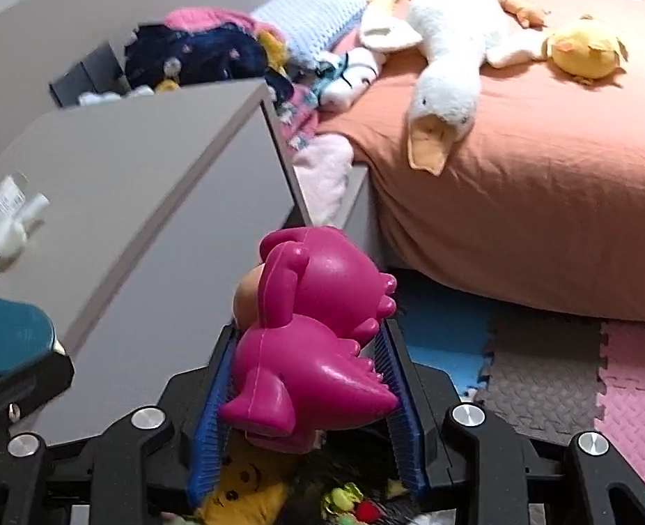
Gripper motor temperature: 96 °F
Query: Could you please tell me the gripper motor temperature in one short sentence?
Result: The gripper motor temperature is 96 °F.
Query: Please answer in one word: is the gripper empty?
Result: No
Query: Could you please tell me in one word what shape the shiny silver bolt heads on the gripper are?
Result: Round
Query: How much distance separates the camera from the yellow duck plush at pixel 588,45? Give it in cm.
Result: In this image, the depth of the yellow duck plush at pixel 588,45 is roughly 75.3 cm.
Query: How far is the point at 308,129 from me, looking through this camera? Give it in cm.
Result: The camera sees the point at 308,129 at a depth of 82.3 cm.
Query: Can you tell if the orange cover at pixel 623,150 is closer to the camera than the white goose plush at pixel 456,38? (yes/no)
Result: Yes.
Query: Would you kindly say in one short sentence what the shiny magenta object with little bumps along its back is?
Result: It is a toy figure shaped like a dinosaur or dragon.
